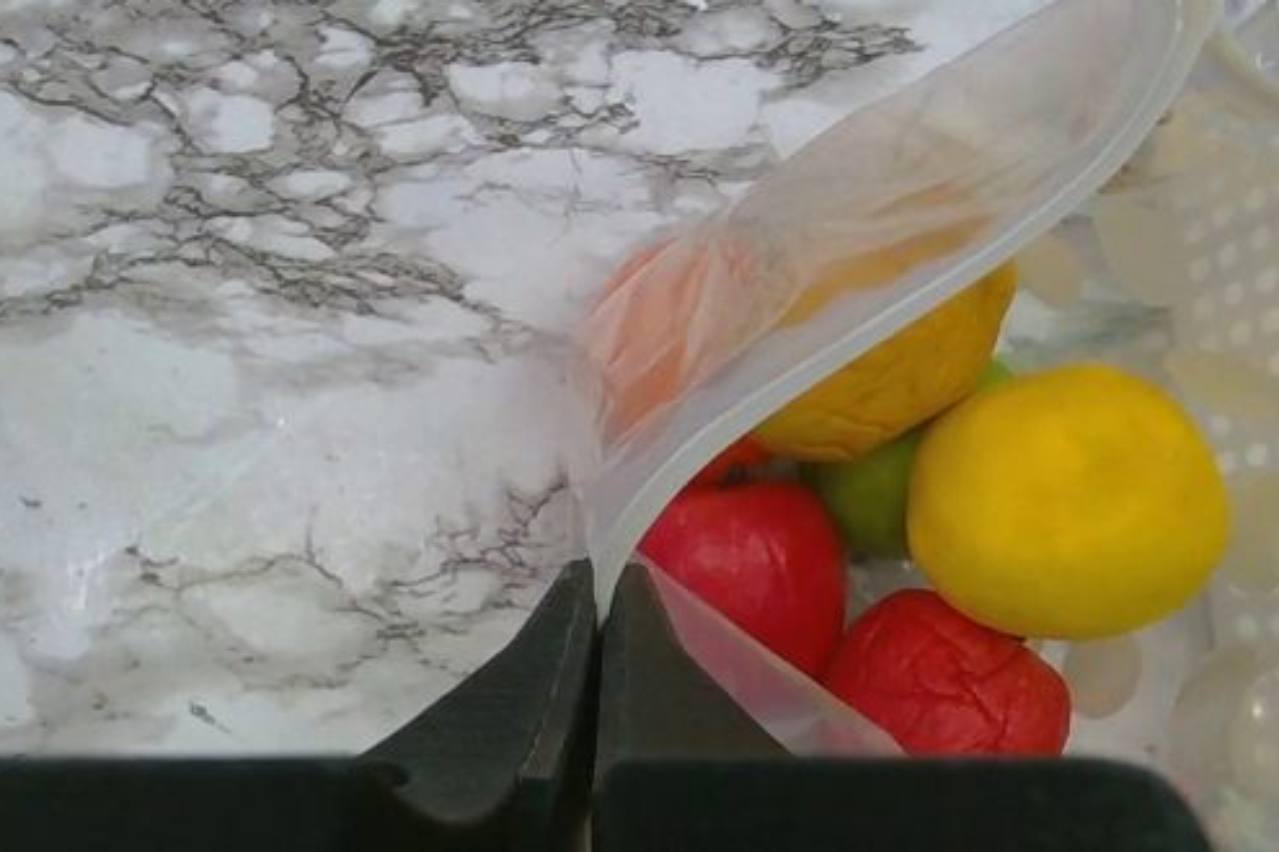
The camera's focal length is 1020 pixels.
Question: Turning the picture a quarter turn counterclockwise, is the yellow fruit at pixel x=1068, y=489 then below or above the red fruit at pixel x=753, y=548?
Answer: above

Question: From the camera's view, the yellow fruit at pixel x=1068, y=489 is not on which side of the red fruit at pixel x=753, y=548: right or left?
Answer: left

